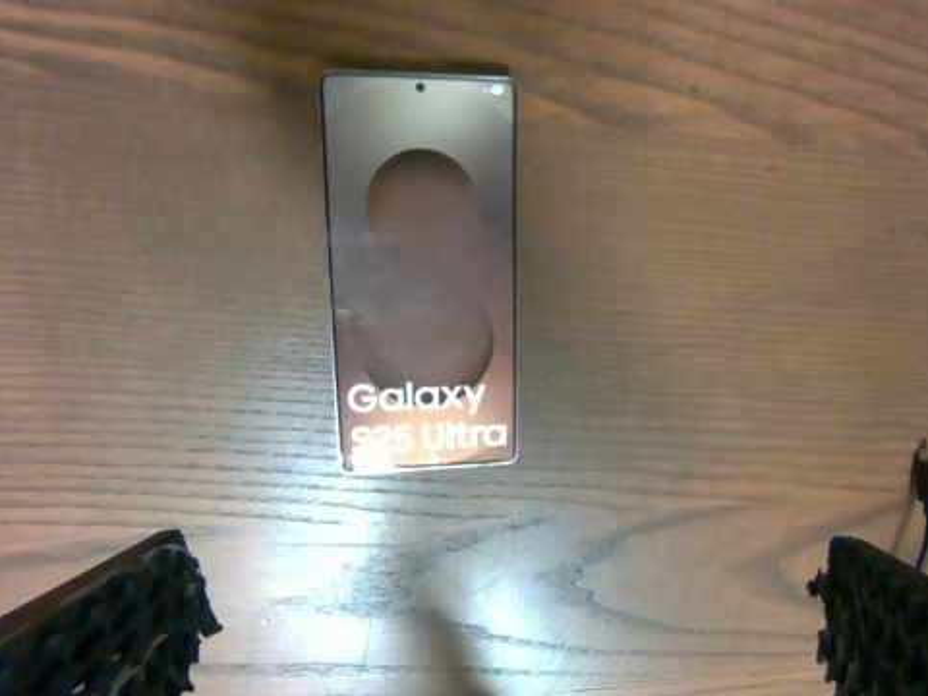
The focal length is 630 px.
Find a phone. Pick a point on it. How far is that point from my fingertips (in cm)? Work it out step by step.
Where the fingertips would meet: at (522, 571), depth ≈ 9.5 cm
Phone: at (418, 126), depth ≈ 24.7 cm
Forward = object depth - fingertip depth = 24.7 - 9.5 = 15.2 cm
Right of the fingertips ≈ -4.2 cm
Down from the fingertips ≈ -12.1 cm
Total distance = √(forward² + right² + down²) = √(15.2² + (-4.2)² + (-12.1)²) = 19.9 cm
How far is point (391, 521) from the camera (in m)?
0.285
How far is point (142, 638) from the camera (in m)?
0.079
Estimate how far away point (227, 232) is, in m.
0.248
